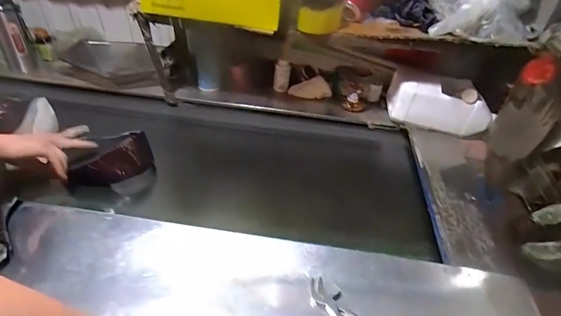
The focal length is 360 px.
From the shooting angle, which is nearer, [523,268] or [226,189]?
[523,268]

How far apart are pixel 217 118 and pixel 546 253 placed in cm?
83.6

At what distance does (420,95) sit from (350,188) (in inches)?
12.77

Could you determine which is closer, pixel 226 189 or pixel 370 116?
pixel 226 189

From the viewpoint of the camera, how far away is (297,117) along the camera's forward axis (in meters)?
1.048

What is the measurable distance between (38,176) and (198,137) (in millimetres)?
377

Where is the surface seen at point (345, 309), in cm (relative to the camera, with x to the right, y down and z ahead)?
(10.6, 24.7, 58.8)

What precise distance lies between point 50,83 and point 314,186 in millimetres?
843

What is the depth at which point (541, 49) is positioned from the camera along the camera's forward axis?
0.827 m

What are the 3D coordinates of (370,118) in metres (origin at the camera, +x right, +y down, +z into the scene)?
(0.279, -0.124, 1.118)

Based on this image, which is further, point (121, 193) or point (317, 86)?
point (317, 86)

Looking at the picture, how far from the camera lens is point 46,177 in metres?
0.754

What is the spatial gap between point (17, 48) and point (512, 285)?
1343 mm

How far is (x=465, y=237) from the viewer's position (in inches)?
28.99

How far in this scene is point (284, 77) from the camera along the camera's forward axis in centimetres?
115.1

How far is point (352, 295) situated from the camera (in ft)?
1.952

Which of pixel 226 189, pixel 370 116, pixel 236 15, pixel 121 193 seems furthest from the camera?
pixel 370 116

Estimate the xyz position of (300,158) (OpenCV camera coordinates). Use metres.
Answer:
(0.055, 0.002, 1.021)

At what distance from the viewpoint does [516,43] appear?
0.835 m

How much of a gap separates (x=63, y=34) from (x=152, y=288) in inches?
36.11

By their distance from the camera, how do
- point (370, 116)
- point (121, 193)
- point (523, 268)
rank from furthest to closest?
point (370, 116), point (121, 193), point (523, 268)

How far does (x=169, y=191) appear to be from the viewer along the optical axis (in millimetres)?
1021

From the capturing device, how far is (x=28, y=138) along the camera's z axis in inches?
26.89
